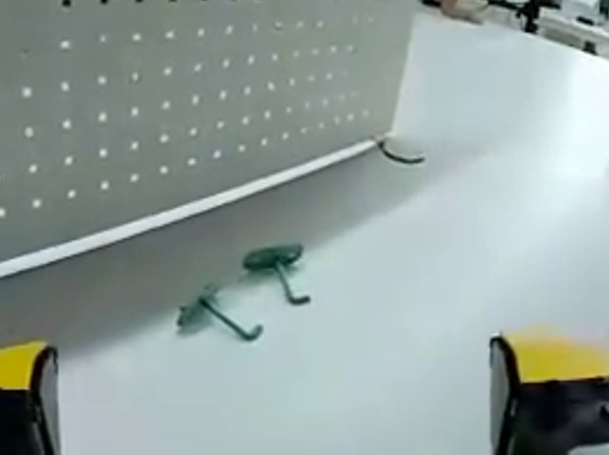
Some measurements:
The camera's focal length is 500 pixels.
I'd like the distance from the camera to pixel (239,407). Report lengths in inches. Approximately 10.3 in
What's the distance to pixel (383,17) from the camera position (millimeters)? Approximately 470 mm
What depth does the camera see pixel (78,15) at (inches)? Approximately 9.7 in
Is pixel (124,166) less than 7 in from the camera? No
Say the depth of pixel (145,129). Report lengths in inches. Approximately 12.9 in
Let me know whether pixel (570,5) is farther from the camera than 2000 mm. Yes
